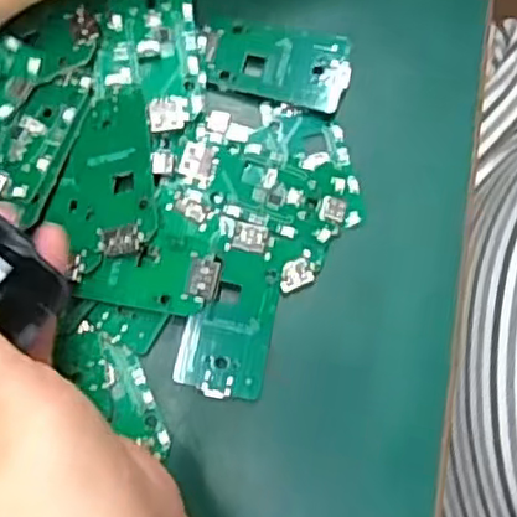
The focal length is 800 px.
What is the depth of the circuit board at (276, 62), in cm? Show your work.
Endpoints: (202, 48), (350, 78)
Real span ≈ 6.0 cm
Span in pixels = sqrt((350 - 202)^2 + (78 - 48)^2) = 151 px
Distance from the camera = focal length * real span / span in pixels = 800 * 6.0 / 151 = 31.8 cm
